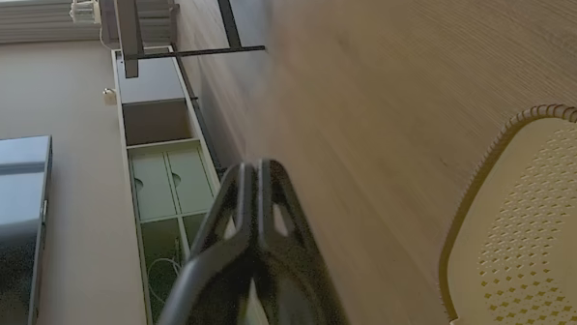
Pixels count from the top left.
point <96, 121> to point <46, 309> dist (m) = 1.279
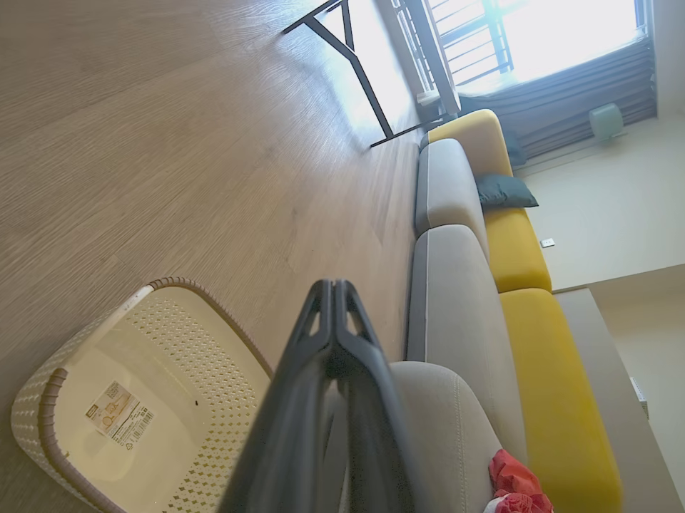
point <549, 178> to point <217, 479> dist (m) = 3.639
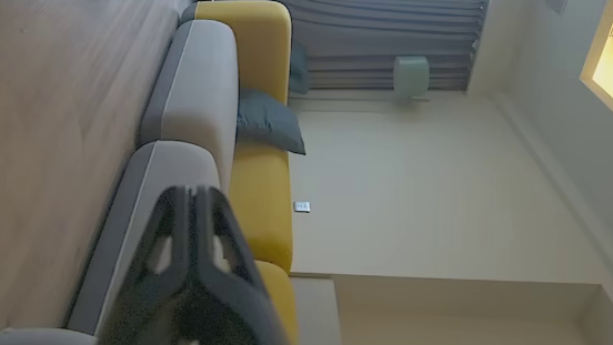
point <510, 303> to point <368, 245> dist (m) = 0.732
